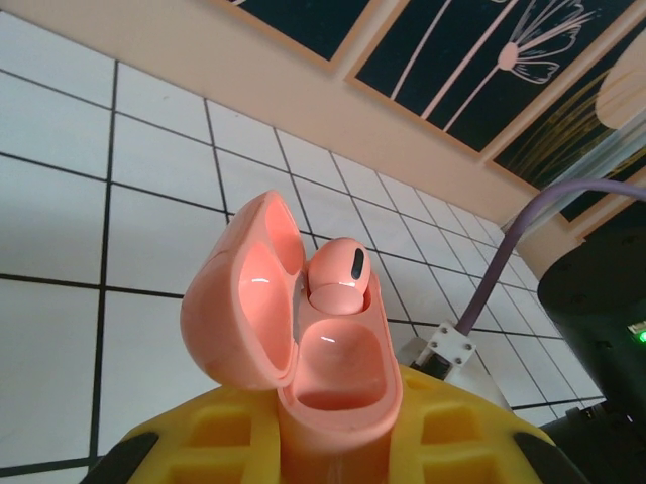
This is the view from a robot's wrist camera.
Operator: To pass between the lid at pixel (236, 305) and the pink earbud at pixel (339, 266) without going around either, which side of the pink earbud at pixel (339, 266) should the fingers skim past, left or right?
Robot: left
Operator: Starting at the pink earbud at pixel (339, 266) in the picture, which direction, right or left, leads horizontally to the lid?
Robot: left
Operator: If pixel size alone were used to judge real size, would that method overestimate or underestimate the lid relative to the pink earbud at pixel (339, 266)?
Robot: overestimate
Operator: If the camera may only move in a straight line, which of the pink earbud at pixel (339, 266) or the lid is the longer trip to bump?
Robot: the pink earbud
